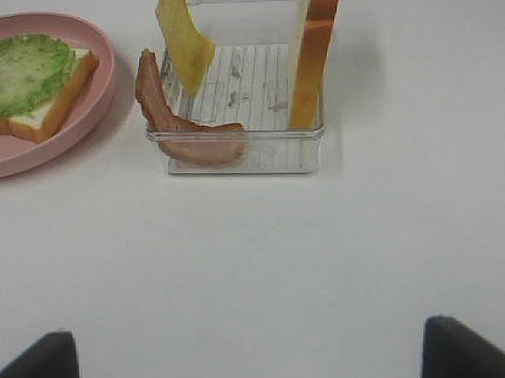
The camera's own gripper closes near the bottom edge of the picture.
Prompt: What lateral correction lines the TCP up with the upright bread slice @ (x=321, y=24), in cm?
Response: The TCP must translate sideways to align with the upright bread slice @ (x=321, y=24), by 6.3 cm to the right.

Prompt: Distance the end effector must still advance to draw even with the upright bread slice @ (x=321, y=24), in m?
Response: The forward offset of the upright bread slice @ (x=321, y=24) from the gripper's fingertips along the approach axis is 0.339 m.

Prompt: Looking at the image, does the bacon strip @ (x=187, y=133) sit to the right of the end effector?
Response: no

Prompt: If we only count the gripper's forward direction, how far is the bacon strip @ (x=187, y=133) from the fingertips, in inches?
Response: Moving straight along its axis, the tool tip reaches the level of the bacon strip @ (x=187, y=133) after 13.2 in.

